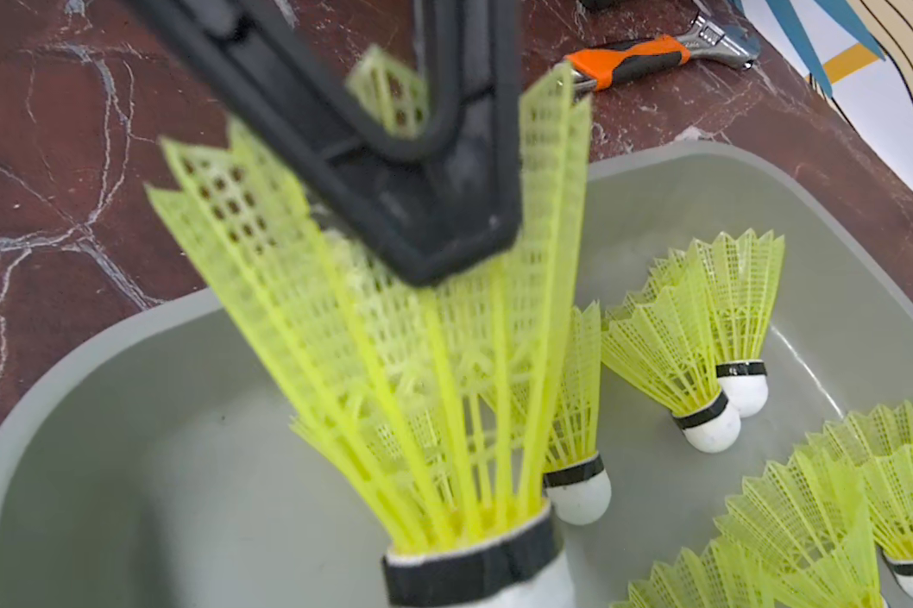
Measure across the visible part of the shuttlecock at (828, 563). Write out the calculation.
Real size ≈ 4.1 cm
Edges: (783, 602), (870, 527)
Size in pixels = √((870 − 783)² + (602 − 527)²) = 115 px
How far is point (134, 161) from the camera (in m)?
0.27
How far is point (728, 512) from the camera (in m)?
0.26
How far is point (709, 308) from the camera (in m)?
0.28
